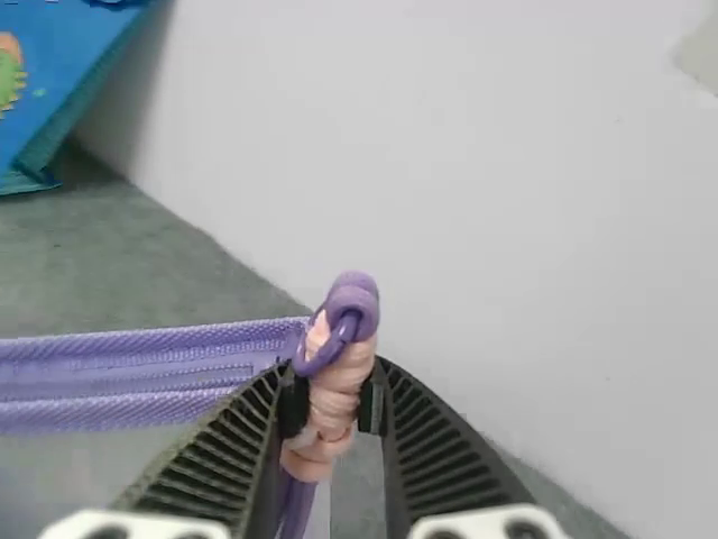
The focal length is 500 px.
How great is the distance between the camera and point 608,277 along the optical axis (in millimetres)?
397

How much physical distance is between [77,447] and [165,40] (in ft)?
1.196

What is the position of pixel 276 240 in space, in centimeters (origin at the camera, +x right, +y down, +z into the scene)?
(-9.5, -3.0, 51.6)

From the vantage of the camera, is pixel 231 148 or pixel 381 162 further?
pixel 231 148

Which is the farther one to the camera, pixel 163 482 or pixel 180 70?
pixel 180 70

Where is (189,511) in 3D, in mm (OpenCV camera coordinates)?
(-28, 37, 79)

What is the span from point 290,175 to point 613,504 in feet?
1.410

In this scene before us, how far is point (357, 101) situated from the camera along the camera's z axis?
1.408ft

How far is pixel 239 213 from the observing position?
20.57 inches

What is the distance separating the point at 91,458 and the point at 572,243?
0.375 meters

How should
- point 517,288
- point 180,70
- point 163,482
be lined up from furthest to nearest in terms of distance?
point 180,70 → point 517,288 → point 163,482

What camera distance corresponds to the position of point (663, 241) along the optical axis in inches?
14.70

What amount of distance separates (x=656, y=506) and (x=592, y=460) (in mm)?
67

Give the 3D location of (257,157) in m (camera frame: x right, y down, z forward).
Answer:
(-0.109, -0.109, 0.488)

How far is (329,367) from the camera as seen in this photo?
0.116 meters

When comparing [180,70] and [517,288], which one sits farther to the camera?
[180,70]

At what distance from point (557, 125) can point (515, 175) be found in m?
0.047

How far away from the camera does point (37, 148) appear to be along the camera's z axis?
456 mm

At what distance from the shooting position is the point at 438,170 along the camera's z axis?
422 mm

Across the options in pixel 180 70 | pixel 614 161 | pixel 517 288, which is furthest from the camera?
pixel 180 70

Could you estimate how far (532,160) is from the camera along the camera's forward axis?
1.278ft

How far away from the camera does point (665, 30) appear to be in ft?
1.087

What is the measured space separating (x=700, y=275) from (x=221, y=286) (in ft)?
1.335
